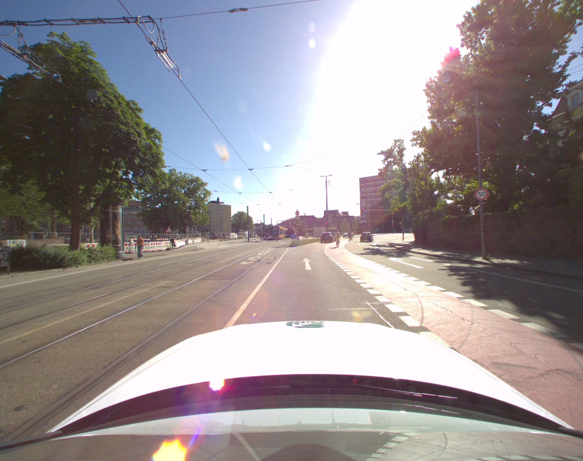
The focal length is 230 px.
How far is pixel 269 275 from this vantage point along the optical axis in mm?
8635

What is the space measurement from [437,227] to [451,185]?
16096 millimetres

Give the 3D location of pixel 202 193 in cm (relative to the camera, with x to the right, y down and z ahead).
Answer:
(-2841, -1153, 7619)

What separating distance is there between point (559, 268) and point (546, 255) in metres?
3.58

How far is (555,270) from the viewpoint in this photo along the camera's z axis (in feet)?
25.7

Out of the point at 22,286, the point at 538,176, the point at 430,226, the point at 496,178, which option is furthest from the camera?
the point at 430,226

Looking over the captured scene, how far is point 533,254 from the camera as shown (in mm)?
11272

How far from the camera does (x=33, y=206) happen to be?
92.7 feet

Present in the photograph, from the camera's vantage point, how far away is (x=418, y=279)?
731cm

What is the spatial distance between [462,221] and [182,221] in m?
69.6

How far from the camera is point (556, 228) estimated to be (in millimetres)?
10148

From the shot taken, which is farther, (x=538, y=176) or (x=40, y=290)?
(x=538, y=176)

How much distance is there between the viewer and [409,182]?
111ft

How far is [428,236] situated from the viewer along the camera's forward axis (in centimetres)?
2165

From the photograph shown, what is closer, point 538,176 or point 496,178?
point 538,176

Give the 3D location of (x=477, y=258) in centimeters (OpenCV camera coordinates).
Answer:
(987, 145, 1192)

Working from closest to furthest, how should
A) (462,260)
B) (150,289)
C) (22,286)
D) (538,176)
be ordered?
(150,289) < (22,286) < (462,260) < (538,176)

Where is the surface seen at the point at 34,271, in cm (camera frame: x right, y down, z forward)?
(-1219, 196, 1171)

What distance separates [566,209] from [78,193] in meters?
25.5

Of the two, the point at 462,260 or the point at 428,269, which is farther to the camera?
the point at 462,260

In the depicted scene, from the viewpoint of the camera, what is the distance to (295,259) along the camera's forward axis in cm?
1362

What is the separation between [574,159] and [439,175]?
892 inches

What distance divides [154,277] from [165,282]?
4.71 feet
